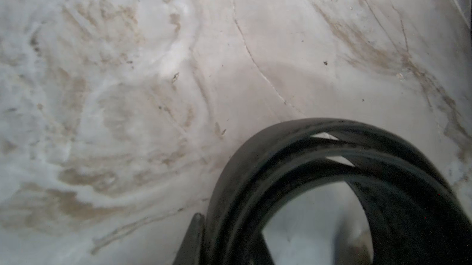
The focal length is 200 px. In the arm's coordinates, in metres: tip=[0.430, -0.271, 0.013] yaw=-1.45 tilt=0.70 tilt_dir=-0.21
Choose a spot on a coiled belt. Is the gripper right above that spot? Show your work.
Coiled belt: at (408, 230)
Going straight down, the gripper lands at: (216, 223)
Offset right in the picture ≈ 0.090 m
Offset up in the picture ≈ -0.004 m
Picture right, in the arm's axes = (cos(yaw), sin(yaw)) = (cos(-1.45), sin(-1.45)) = (0.121, -0.993)
Picture up, in the arm's axes = (-sin(yaw), cos(yaw)) = (0.993, 0.121)
Move = offset right × picture right + offset up × picture up = 0.090 × (0.121, -0.993) + (-0.004) × (0.993, 0.121) = (0.007, -0.090) m
Target = tip + move = (0.430, -0.271) + (0.007, -0.090) = (0.437, -0.361) m
Length of the move = √(0.007² + (-0.090)²) = 0.090 m
Lined up (within 0.02 m)? 0.090 ≥ 0.02, so no
